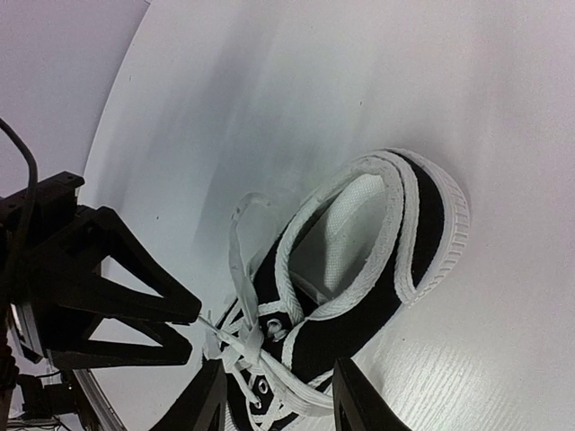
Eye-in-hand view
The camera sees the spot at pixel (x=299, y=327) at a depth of 133 mm.
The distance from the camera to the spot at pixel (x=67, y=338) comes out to 128 mm.
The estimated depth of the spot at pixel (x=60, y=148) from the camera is 491 mm.
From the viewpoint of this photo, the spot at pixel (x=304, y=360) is 133 mm away.
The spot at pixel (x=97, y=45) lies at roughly 478 mm from the camera.
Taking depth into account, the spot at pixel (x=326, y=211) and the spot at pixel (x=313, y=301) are 49 mm apart.
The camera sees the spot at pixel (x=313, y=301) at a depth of 160 mm.
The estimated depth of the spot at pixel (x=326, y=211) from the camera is 164 mm.
